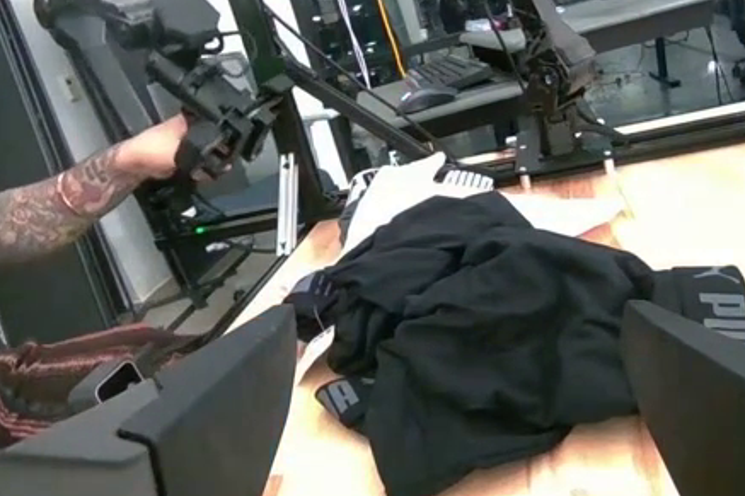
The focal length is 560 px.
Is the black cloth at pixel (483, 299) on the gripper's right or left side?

Right, I think.

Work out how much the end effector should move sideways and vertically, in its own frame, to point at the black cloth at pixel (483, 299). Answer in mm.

Move the gripper 28 millimetres right and 107 millimetres down.

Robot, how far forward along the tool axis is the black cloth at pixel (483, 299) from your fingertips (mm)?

217 millimetres in the pointing direction.

